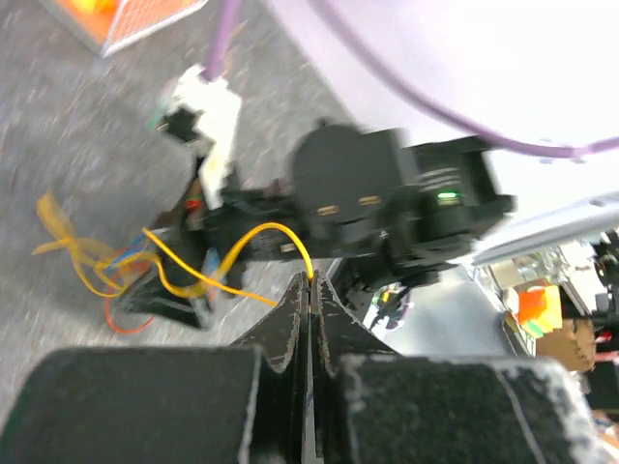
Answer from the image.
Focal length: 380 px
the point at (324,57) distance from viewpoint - 68 cm
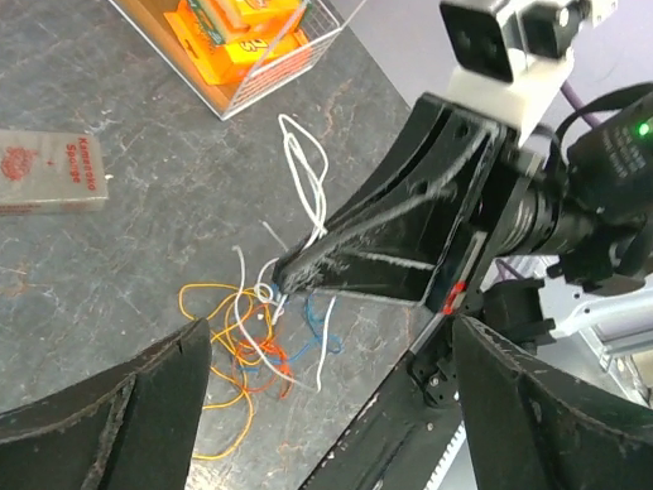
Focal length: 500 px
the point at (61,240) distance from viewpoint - 44 cm
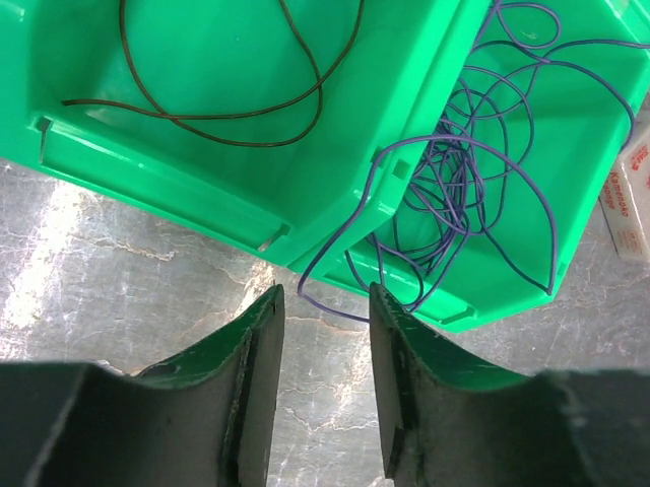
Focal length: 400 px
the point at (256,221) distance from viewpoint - 17 cm
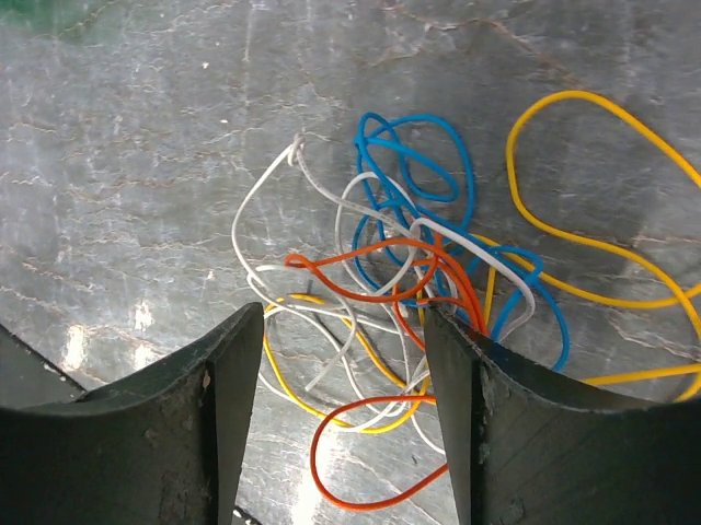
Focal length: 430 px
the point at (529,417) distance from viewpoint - 7 cm
